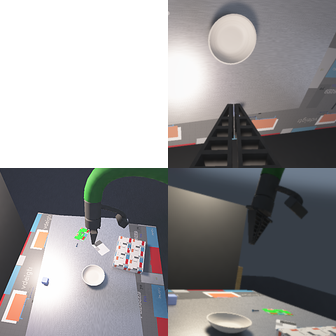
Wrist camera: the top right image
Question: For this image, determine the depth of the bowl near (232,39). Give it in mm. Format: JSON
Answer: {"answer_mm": 275}

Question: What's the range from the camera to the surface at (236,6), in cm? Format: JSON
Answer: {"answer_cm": 24.8}

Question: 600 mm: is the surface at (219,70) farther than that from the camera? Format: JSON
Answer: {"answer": false}

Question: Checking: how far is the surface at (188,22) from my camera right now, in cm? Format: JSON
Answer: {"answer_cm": 22.7}

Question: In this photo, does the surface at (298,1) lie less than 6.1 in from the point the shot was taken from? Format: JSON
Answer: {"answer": false}

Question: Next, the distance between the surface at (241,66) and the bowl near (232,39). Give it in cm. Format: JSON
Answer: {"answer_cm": 7.5}

